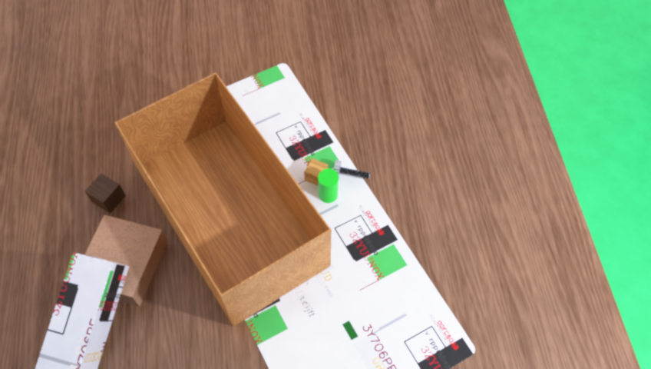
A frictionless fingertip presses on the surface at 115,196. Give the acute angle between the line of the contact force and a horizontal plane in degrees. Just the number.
1
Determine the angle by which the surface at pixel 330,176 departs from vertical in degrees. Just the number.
90
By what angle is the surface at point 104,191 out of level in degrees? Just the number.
0
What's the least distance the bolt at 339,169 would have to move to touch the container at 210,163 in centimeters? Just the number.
7
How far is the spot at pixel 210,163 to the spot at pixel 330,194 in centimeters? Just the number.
17
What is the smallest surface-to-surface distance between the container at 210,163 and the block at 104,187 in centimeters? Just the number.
3
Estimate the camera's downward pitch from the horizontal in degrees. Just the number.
61
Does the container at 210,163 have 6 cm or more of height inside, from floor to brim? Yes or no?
Yes
